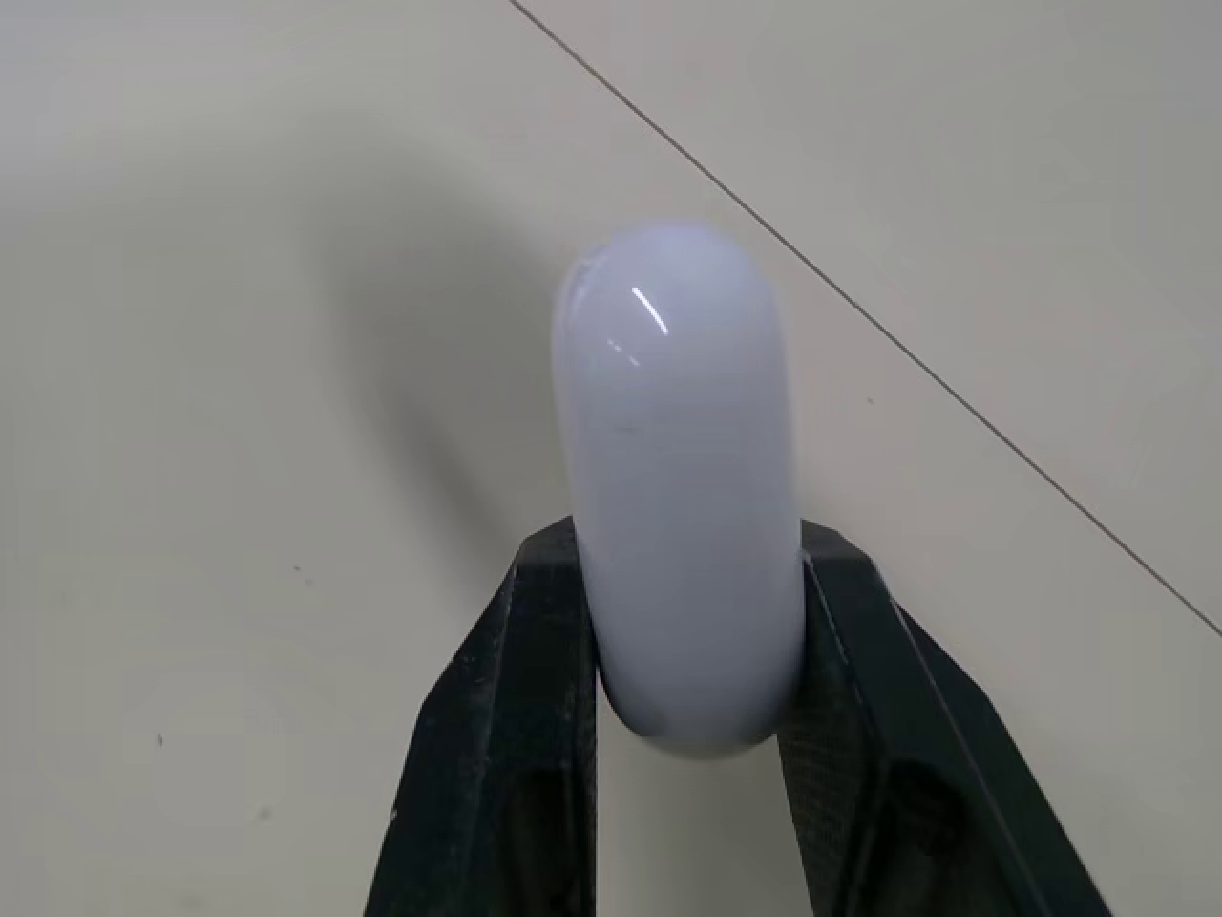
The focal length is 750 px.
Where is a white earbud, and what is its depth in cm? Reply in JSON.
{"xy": [669, 354], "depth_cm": 6.4}
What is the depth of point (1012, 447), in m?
0.219
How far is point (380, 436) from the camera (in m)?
0.209
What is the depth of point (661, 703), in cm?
6.8
